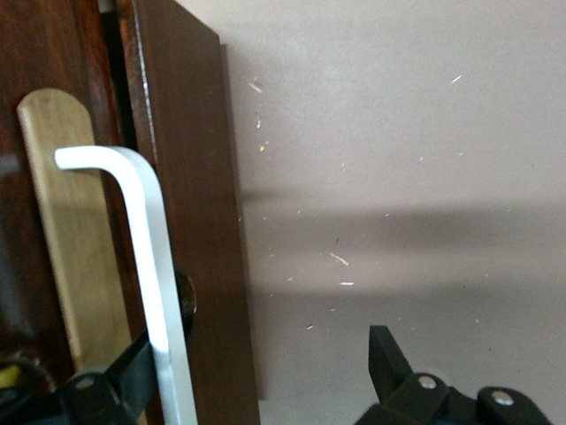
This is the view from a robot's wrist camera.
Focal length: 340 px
deeper of point (463,109) and the white handle near (149,266): point (463,109)
point (257,398) depth estimate: 299mm
3D dist point (257,398) to the white handle near (149,266): 225mm
which farther point (179,320) or point (316,142): point (316,142)
